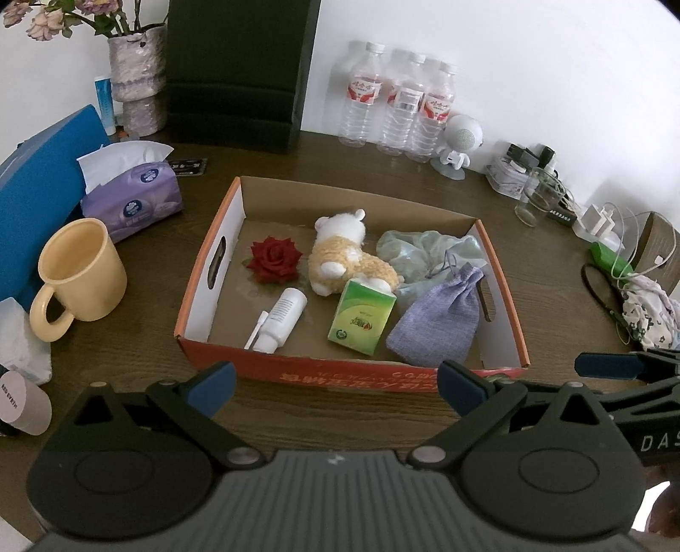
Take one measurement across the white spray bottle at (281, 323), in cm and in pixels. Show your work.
Physical size ≈ 2.9 cm
Edge pixels: (267, 315), (292, 330)
Size in pixels = √((292 - 267)² + (330 - 315)²) = 29 px
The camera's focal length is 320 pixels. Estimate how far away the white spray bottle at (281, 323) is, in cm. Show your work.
Distance from the camera = focal length · physical size / size in pixels = 320 · 2.9 / 29 = 32.0 cm
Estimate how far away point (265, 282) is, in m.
0.36
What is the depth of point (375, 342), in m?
0.31
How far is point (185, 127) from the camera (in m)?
0.50
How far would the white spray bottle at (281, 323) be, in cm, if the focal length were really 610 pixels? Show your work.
Distance from the camera = focal length · physical size / size in pixels = 610 · 2.9 / 29 = 61.0 cm
